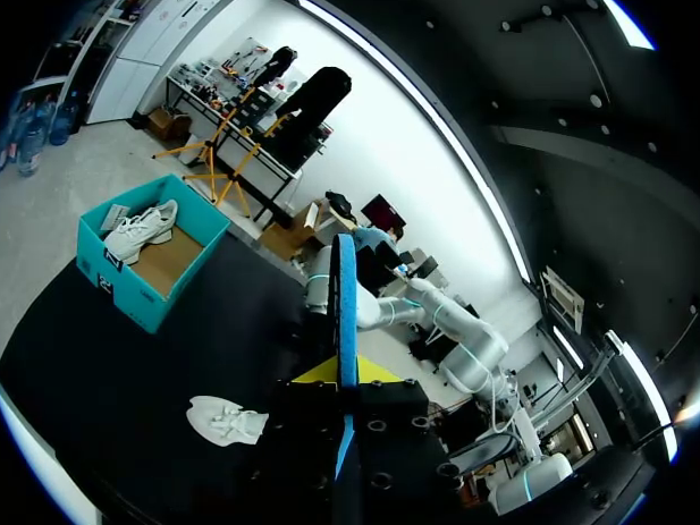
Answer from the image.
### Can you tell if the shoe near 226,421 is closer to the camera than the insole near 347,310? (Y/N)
N

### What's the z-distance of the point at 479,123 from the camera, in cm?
235.5cm.

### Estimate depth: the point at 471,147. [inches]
The camera is 99.8in from the point at 471,147.

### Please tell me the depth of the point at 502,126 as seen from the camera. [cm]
It's about 201.8cm away.

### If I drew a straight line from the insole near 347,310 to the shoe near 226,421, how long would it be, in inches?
~17.6in

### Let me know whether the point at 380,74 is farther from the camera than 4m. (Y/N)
N

